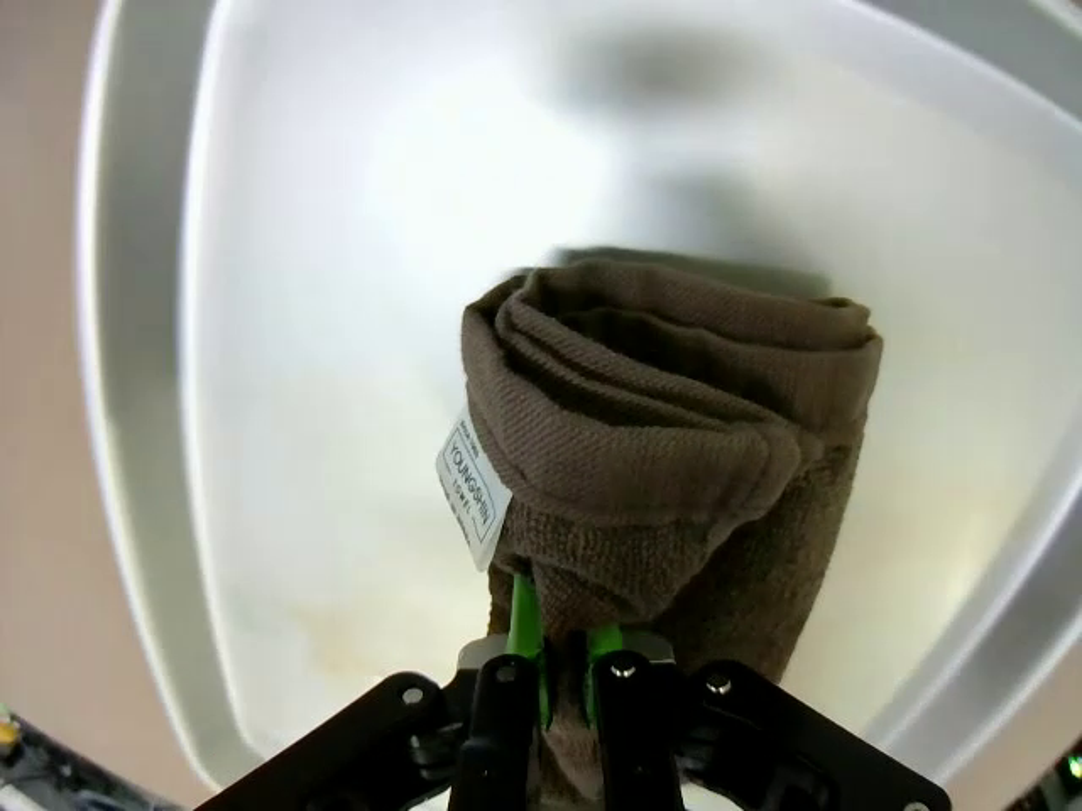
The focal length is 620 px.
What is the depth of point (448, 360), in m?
0.14
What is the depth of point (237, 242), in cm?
13.3
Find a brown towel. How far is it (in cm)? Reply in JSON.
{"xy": [670, 414], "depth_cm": 10.8}
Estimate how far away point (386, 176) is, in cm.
12.5
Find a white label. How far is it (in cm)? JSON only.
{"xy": [479, 499], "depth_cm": 12.8}
